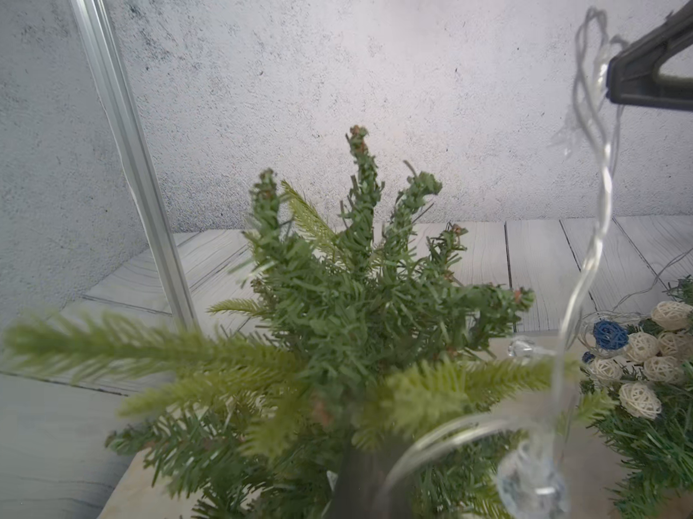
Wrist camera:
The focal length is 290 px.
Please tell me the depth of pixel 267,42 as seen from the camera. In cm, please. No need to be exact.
~48cm
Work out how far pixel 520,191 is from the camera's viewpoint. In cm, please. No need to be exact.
~57cm
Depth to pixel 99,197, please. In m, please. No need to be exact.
~0.46m
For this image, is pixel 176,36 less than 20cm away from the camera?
no
